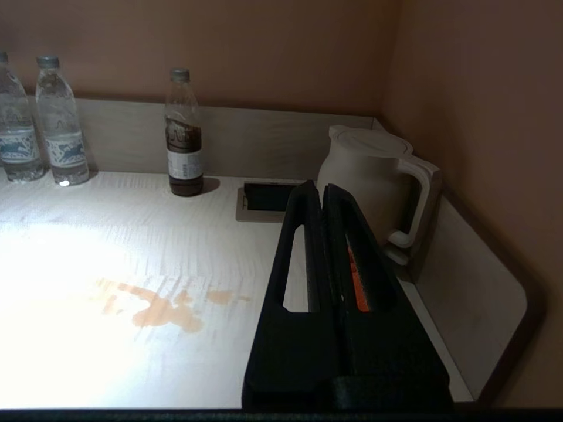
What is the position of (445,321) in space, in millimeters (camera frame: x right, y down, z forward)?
(194, 131, 440)

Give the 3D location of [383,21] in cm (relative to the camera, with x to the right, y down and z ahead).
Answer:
(17.5, -32.4, 64.4)

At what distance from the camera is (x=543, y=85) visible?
0.33 metres

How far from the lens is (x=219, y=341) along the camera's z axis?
0.43 metres

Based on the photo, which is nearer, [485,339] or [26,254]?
[485,339]

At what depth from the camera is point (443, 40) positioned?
495mm

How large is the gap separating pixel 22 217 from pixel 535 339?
0.71 metres

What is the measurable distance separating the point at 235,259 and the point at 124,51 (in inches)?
16.83

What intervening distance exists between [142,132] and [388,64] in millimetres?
476

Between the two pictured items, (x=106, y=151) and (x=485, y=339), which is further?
(x=106, y=151)

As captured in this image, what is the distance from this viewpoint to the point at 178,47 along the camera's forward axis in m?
0.67

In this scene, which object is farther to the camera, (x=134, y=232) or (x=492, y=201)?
(x=134, y=232)

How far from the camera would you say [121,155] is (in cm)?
75.7

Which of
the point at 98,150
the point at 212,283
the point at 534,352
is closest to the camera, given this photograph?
the point at 534,352

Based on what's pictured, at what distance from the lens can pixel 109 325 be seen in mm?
442

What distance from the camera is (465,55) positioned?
0.44 m

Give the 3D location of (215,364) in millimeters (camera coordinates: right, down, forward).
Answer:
(-70, 164, 407)

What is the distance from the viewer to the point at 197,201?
27.17 inches

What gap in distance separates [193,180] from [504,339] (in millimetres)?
532

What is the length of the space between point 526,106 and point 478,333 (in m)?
0.23

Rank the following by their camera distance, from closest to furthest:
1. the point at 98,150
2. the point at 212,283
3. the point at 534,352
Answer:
the point at 534,352 → the point at 212,283 → the point at 98,150

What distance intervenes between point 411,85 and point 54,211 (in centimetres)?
61.2

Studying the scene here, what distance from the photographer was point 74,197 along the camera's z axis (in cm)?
68.0
